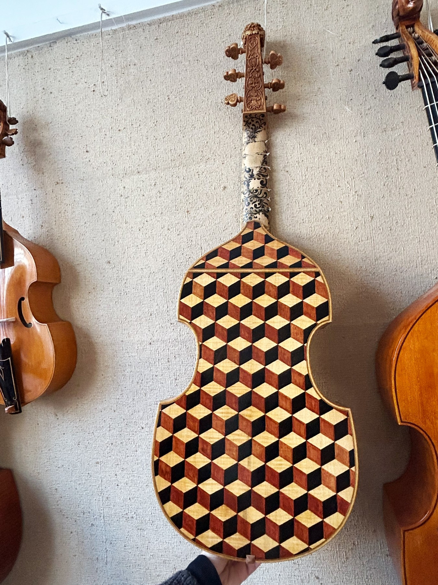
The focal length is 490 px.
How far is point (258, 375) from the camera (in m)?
0.78
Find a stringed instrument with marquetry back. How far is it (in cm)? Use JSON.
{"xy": [255, 379], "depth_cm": 77.5}
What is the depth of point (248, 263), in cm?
82.5
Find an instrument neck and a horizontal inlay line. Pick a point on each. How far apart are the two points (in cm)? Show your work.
Instrument neck: pixel (254, 171), depth ≈ 89.6 cm
Horizontal inlay line: pixel (254, 270), depth ≈ 81.9 cm
Difference in the image plane ≈ 18.4 cm
Depth difference = 89.6 - 81.9 = 7.7 cm
Straight-line distance = sqrt(difference in the image plane^2 + depth difference^2) = sqrt(18.4^2 + 7.7^2) = 19.9 cm
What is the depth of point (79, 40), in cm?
105.9
